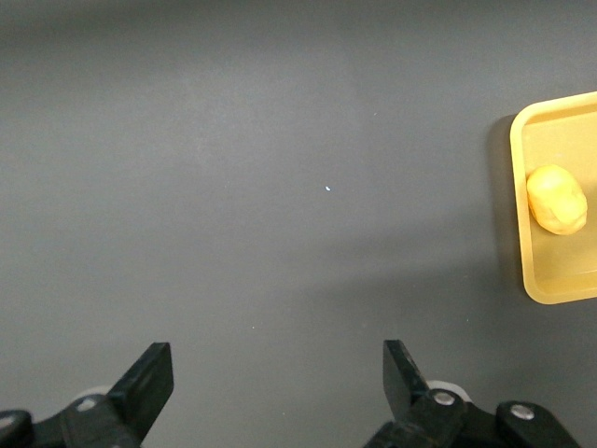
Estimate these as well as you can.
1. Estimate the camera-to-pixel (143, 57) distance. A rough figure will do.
46 centimeters
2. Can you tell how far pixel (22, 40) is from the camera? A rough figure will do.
46 centimeters
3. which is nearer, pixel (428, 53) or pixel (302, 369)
pixel (428, 53)
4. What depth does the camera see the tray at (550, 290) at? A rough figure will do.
48 centimeters
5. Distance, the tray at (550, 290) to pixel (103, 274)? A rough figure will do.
62 centimeters
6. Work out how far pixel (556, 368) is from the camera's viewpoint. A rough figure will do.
52 centimeters
